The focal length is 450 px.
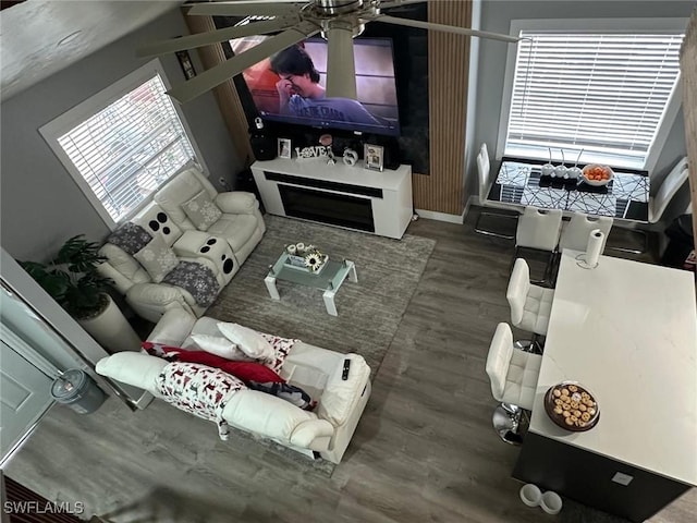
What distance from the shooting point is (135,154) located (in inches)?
160

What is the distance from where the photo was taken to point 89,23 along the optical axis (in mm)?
2203

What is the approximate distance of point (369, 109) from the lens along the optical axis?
13.5 ft

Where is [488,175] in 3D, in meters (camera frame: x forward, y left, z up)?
(4.36, -1.36, 0.83)

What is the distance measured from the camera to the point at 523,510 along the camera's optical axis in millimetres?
2775

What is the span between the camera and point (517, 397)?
2664 millimetres

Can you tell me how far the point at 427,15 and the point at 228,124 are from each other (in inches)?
99.6

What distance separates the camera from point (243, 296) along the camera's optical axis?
14.2 ft

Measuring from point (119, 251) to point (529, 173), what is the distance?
3677 mm

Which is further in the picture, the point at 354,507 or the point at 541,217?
the point at 541,217

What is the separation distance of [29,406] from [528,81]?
495 cm

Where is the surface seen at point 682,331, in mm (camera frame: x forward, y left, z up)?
(2570, -1904, -401)

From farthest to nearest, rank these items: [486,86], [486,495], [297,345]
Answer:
[486,86], [297,345], [486,495]

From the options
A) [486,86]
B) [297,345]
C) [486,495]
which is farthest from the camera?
[486,86]

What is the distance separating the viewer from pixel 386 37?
361 cm

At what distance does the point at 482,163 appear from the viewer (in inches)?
157

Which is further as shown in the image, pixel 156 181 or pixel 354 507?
pixel 156 181

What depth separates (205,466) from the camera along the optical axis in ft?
10.6

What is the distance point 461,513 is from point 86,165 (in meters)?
3.81

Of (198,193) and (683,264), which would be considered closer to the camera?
(683,264)

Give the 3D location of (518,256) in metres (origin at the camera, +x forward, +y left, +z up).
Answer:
(4.24, -1.60, 0.05)

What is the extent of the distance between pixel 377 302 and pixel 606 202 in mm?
2074

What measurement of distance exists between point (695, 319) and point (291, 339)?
2676mm
